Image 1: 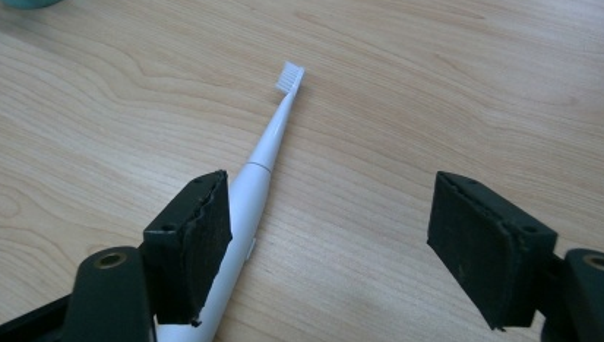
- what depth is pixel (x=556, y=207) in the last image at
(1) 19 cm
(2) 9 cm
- (1) 19 cm
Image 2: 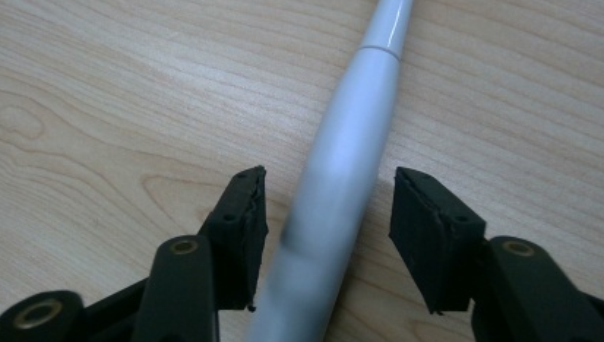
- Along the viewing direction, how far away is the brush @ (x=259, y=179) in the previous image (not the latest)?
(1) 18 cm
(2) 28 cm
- (1) 18 cm
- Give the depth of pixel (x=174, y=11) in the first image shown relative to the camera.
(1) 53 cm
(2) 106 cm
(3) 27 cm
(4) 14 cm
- (3) 27 cm
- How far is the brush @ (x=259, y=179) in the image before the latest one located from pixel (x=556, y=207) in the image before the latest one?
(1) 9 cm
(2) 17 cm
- (2) 17 cm
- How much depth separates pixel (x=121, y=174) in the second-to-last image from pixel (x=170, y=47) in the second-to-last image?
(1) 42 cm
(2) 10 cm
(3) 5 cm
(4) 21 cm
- (3) 5 cm
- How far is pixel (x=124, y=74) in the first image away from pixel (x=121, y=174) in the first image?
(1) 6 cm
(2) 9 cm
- (2) 9 cm
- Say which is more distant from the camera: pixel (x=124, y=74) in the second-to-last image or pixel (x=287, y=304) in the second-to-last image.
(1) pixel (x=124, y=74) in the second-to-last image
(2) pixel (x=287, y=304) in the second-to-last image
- (1) pixel (x=124, y=74) in the second-to-last image
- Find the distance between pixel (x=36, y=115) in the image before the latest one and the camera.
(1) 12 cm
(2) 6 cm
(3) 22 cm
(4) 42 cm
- (3) 22 cm
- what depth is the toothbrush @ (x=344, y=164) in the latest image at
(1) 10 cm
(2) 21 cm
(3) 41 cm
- (1) 10 cm
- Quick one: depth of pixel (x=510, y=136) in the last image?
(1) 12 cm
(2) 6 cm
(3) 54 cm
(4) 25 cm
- (1) 12 cm
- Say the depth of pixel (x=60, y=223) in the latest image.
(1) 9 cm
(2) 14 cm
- (2) 14 cm
